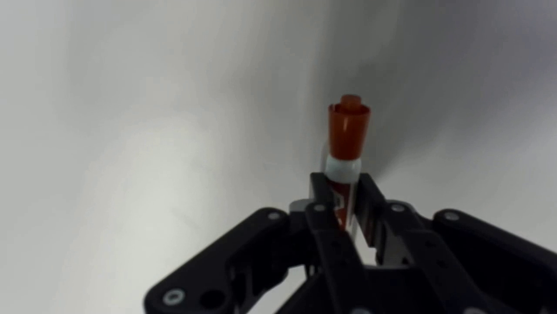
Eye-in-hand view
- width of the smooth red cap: 1.7 centimeters
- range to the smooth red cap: 14.5 centimeters
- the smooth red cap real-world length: 3.0 centimeters
